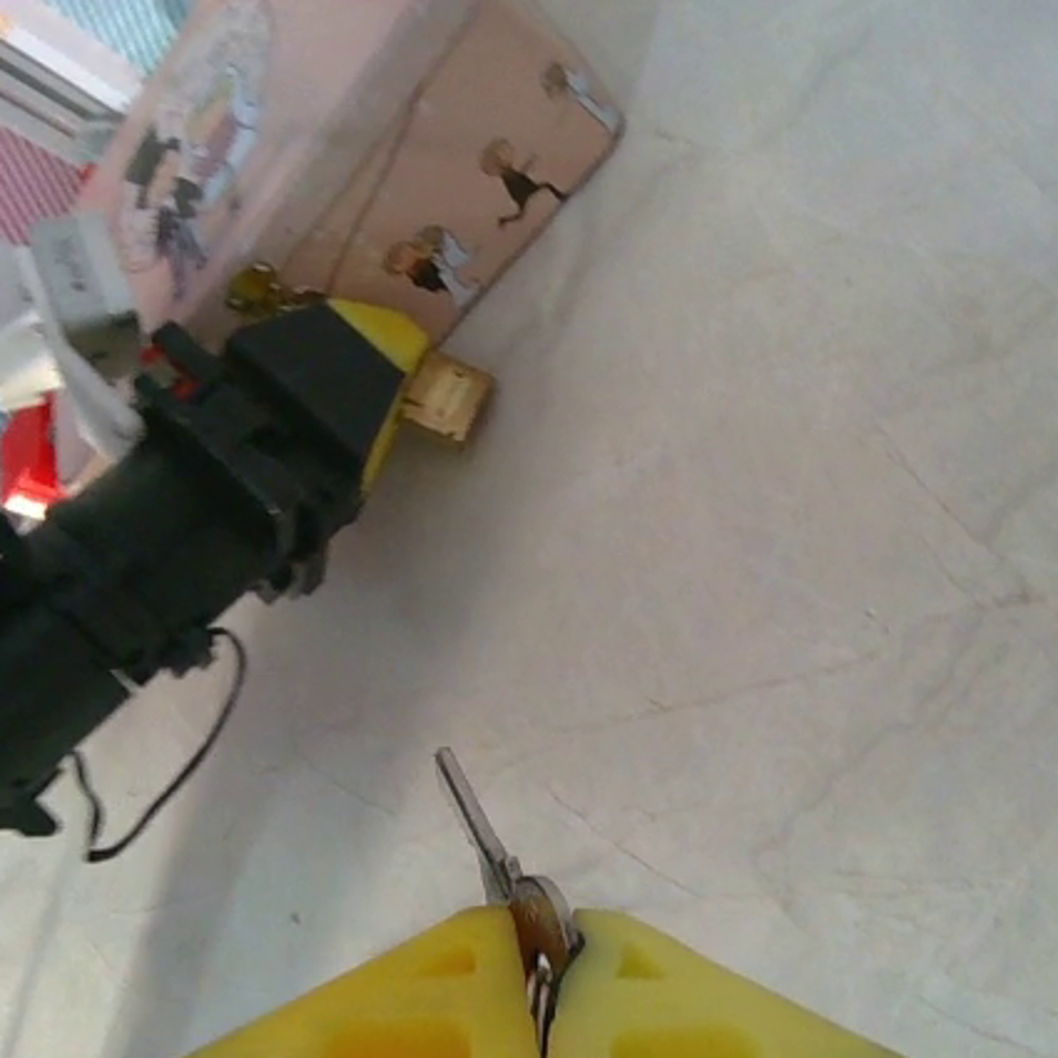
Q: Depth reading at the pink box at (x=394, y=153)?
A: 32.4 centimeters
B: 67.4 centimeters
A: A
